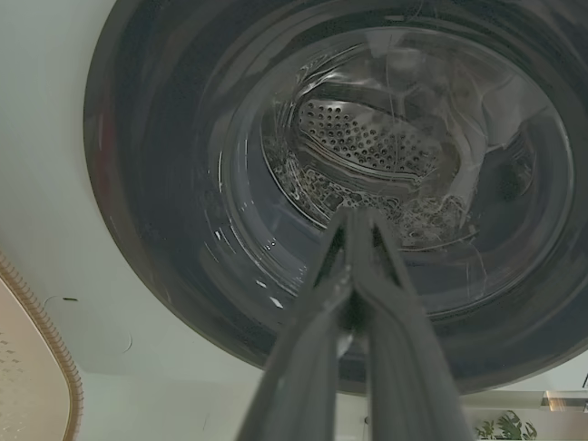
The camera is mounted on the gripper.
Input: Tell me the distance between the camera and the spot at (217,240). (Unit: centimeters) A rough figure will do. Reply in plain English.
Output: I'd say 42 centimeters.
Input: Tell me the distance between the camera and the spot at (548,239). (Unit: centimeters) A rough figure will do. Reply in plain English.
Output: I'd say 36 centimeters.
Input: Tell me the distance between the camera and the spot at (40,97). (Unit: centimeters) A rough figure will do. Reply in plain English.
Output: I'd say 38 centimeters.
